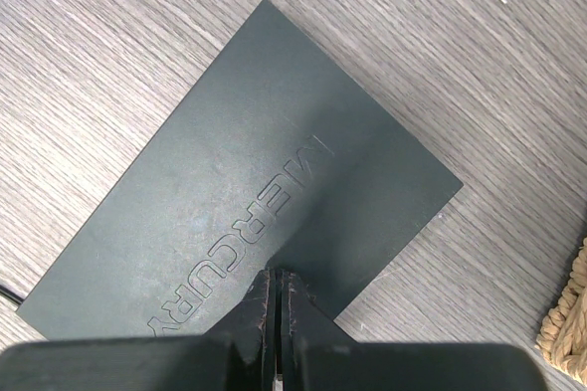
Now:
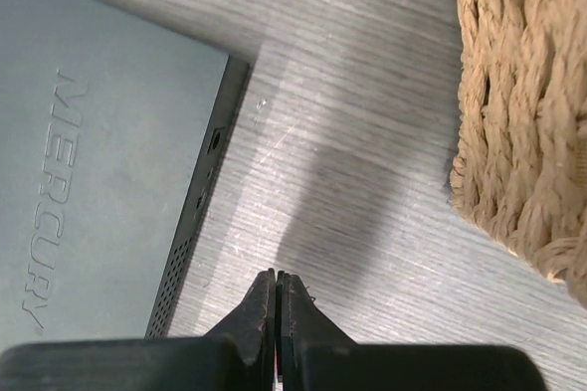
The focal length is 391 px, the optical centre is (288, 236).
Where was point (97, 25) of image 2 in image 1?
[365, 116]
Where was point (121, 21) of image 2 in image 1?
[388, 122]
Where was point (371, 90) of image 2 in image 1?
[525, 238]
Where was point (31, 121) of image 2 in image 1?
[259, 164]
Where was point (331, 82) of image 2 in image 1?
[499, 221]
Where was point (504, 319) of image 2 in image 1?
out of view
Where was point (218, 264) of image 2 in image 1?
hidden
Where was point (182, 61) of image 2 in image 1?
[424, 173]
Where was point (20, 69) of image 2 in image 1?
[273, 119]
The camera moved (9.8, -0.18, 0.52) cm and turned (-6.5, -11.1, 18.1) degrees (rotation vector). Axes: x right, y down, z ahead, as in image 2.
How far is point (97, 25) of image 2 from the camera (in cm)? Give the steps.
In image 1: (365, 116)
Lens distortion: small
Without the rotation = (365, 116) rotated by (6.5, 11.1, -18.1) degrees = (398, 26)
Shift in x = 398 − 97 = 301 px
Pixels from centre = 398 − 288 = 110 px
Depth = (focal length × move right − pixels from centre × move ahead) / shift = (391 × 9.8 − 110 × 0.52) / 301 = (3831.8 − 57.2) / 301 = 3774.6 / 301 = 12.5 cm
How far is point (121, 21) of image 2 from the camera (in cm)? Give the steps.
In image 1: (388, 122)
Lens distortion: small
Without the rotation = (388, 122) rotated by (6.5, 11.1, -18.1) degrees = (426, 22)
Shift in x = 426 − 121 = 305 px
Pixels from centre = 426 − 288 = 138 px
Depth = (focal length × move right − pixels from centre × move ahead) / shift = (391 × 9.8 − 138 × 0.52) / 305 = (3831.8 − 71.76) / 305 = 3760.04 / 305 = 12.3 cm
